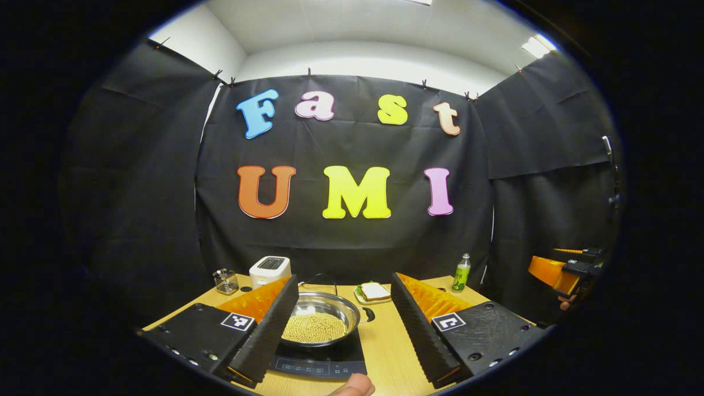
Along the viewing direction, how far away is the surface at 387,326? Report lengths in centimetres. Use a full sentence.

Relative to the camera, the surface at 387,326 sits at a depth of 43.2 cm.

I'm checking: the pot at 322,317 further than 66 cm from the camera?

Nope

How far would I have to move to get from the surface at 493,116 to the pot at 322,317 in a straight line? Report lengths in centimetres. Use a full sentence.

From the surface at 493,116 to the pot at 322,317 it is 150.7 cm.

Is the gap between the camera and the surface at 443,89 smaller than 62 cm?

Nope

Looking at this photo, is the surface at 305,113 or the surface at 221,207 farther from where the picture was taken? Use a full sentence.

From the camera's viewpoint, the farther of the surface at 305,113 and the surface at 221,207 is the surface at 305,113.

Estimate the distance that separates the surface at 224,117 and the surface at 305,113. Report lengths in centimetres. Use a full sentence.

The surface at 224,117 and the surface at 305,113 sit about 53.9 cm from each other.

What's the camera depth reading for the surface at 397,192? Report lengths in centimetres. Use a full sentence.

The depth of the surface at 397,192 is 95.7 cm.

I'd like the distance from the camera to the surface at 224,117. Report lengths in centimetres. Use a full sentence.

Measured from the camera, the surface at 224,117 is 85.1 cm away.

